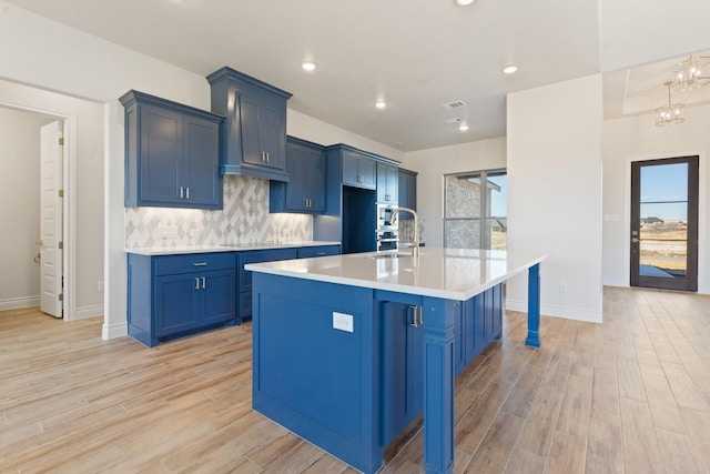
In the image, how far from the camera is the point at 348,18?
2811 mm

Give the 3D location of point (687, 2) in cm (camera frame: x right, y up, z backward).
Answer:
(304, 214, -309)

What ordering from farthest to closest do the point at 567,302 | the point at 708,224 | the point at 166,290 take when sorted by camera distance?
the point at 708,224
the point at 567,302
the point at 166,290

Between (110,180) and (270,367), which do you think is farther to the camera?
(110,180)

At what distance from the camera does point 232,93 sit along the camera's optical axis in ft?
12.3

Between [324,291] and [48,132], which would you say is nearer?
[324,291]

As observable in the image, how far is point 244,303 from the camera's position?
12.3 ft

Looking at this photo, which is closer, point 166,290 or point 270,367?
point 270,367

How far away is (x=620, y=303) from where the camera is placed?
481 cm

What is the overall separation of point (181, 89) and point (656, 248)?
25.0 feet

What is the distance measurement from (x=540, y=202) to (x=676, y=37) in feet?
6.43

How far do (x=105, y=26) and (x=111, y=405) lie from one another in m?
3.09

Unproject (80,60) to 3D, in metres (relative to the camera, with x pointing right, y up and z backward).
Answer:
(-2.49, 1.60, -3.05)

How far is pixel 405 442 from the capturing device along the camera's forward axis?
1.73 meters

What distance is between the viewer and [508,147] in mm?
4402

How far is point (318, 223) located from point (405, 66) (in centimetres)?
264

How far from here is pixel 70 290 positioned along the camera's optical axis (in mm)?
3916

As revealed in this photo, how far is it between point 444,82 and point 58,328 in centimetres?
514

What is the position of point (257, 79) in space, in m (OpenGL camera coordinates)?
(-1.13, 1.83, -3.92)

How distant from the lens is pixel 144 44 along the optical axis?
3.25m

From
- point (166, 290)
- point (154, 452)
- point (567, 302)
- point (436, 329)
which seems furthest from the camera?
point (567, 302)

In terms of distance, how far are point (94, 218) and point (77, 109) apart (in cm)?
128

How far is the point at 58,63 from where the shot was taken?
2930mm
